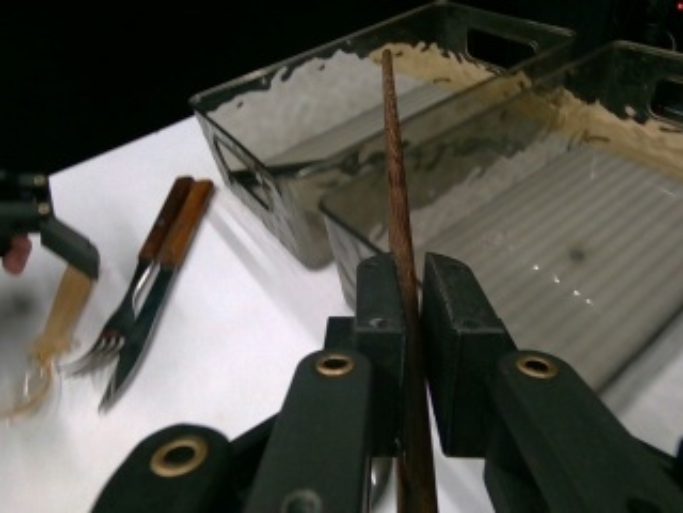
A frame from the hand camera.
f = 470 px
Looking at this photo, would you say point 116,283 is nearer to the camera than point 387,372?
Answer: No
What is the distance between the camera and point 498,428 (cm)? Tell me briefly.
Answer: Depth: 6.9 cm.
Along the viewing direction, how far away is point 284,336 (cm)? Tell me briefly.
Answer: Depth: 27.7 cm.
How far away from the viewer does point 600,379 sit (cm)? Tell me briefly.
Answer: Around 22.1 cm.
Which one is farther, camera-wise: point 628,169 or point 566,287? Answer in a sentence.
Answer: Point 628,169 is further away.
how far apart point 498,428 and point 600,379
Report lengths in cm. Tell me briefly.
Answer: About 18.7 cm, straight-line.
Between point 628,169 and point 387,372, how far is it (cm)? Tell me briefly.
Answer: Estimated: 33.8 cm.
